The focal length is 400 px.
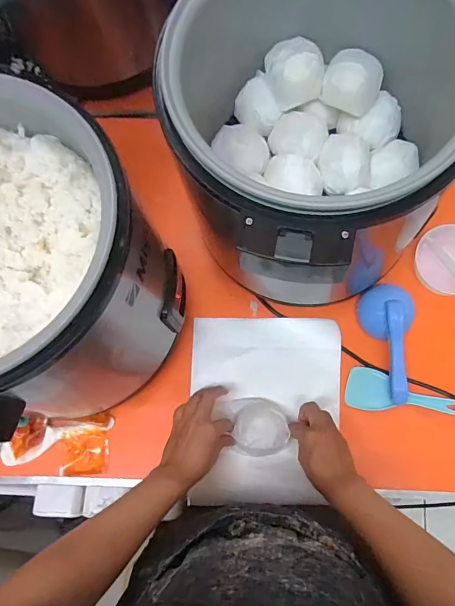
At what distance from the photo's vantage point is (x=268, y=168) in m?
0.625

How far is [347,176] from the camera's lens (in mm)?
573

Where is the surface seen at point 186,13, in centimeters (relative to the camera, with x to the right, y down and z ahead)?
(-4.1, -30.9, 49.1)

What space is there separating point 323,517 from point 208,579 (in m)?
0.291

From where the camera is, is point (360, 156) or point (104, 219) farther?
point (360, 156)

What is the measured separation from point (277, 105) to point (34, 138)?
0.329 m

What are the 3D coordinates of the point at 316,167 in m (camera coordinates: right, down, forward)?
(0.131, -0.190, 0.601)

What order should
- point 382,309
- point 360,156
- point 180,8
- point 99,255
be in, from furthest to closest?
point 382,309 → point 360,156 → point 180,8 → point 99,255

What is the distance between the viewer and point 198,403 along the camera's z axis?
60.8 cm

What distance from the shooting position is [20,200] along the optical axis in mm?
535

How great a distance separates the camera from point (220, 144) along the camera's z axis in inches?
24.32

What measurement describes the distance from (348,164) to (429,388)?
37.0 cm

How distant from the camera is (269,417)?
62.0 cm

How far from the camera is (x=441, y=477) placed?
620mm

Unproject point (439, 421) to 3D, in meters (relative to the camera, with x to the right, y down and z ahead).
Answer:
(0.363, 0.204, 0.641)

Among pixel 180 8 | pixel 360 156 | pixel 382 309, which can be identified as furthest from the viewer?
pixel 382 309

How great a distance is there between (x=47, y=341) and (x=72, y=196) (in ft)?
0.609

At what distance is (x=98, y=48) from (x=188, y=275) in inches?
16.94

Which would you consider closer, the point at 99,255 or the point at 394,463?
the point at 99,255

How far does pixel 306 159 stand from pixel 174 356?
1.230 feet

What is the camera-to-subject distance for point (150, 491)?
19.18 inches

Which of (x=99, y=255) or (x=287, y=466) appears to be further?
(x=287, y=466)

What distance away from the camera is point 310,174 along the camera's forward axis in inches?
23.38
